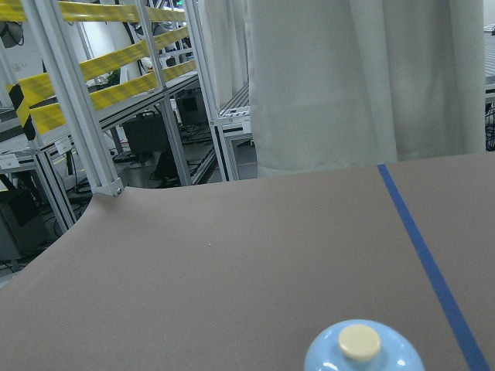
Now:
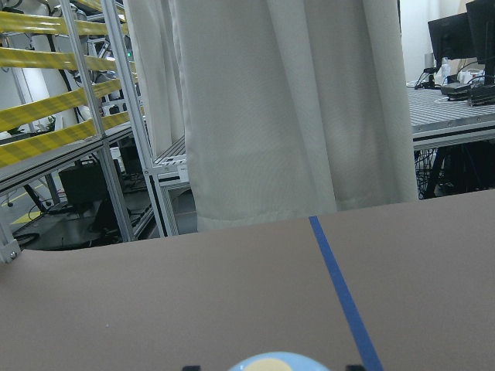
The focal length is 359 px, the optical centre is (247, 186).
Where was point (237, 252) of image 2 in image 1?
[312, 193]
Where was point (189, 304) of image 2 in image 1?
[275, 231]
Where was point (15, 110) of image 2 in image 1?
[88, 64]
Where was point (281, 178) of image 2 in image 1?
[342, 130]
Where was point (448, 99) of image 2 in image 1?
out of view
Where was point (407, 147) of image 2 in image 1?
[478, 99]
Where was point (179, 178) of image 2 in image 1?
[242, 129]
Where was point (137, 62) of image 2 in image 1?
[202, 13]
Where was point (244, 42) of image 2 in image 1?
out of view
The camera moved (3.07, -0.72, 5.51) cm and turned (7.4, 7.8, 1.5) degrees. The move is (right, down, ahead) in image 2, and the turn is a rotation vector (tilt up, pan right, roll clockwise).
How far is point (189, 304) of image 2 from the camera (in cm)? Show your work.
Match in image 1: (275, 231)
Lens distortion: small
Corrected for the turn = (275, 231) rotated by (-7.4, -7.8, -1.5) degrees = (228, 279)
Shift in x = 228 - 189 = 39 px
Pixels from centre = 228 - 247 = -19 px
Depth = (focal length · move right - pixels from centre · move ahead) / shift = (359 · 3.07 - (-19) · 5.51) / 39 = (1102.13 - (-104.69)) / 39 = 1206.82 / 39 = 30.9 cm
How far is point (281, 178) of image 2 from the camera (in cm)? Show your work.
Match in image 1: (342, 130)
Lens distortion: small
Corrected for the turn = (342, 130) rotated by (-7.4, -7.8, -1.5) degrees = (290, 176)
Shift in x = 290 - 281 = 9 px, too small to triangulate
Estimated depth ≈ 101.6 cm
